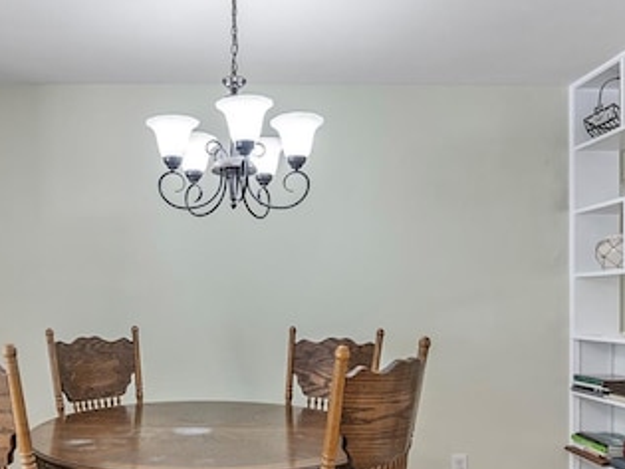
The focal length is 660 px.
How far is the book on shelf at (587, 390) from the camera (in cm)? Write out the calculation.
Opposite edges: (571, 385), (609, 393)
Physical size ~ 19.4 cm
Size in pixels = sqrt((609 - 571)**2 + (393 - 385)**2) = 39 px
Depth = focal length * physical size / size in pixels = 660 * 19.4 / 39 = 328.3 cm
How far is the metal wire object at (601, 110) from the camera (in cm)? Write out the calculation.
Opposite edges: (605, 79), (606, 133)
Physical size ~ 27.0 cm
Size in pixels = sqrt((606 - 605)**2 + (133 - 79)**2) = 54 px
Depth = focal length * physical size / size in pixels = 660 * 27.0 / 54 = 330.0 cm
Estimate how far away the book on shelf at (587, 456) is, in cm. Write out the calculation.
Opposite edges: (564, 446), (609, 464)
Physical size ~ 24.0 cm
Size in pixels = sqrt((609 - 564)**2 + (464 - 446)**2) = 48 px
Depth = focal length * physical size / size in pixels = 660 * 24.0 / 48 = 330.0 cm
